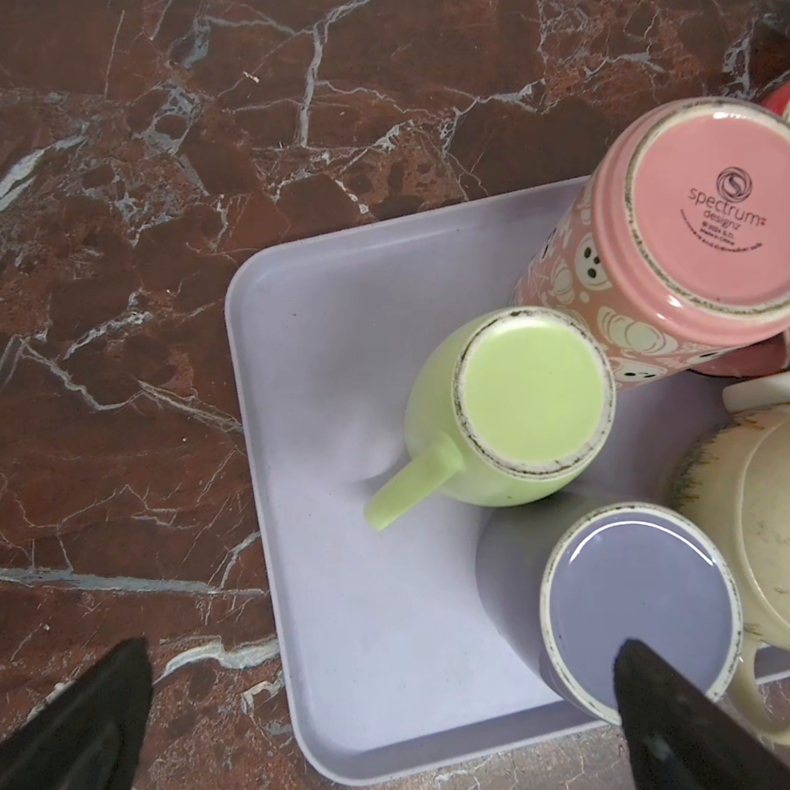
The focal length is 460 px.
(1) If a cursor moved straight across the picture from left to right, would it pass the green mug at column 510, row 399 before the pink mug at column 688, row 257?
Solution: yes
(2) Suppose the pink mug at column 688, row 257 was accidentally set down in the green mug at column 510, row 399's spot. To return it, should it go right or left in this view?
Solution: right
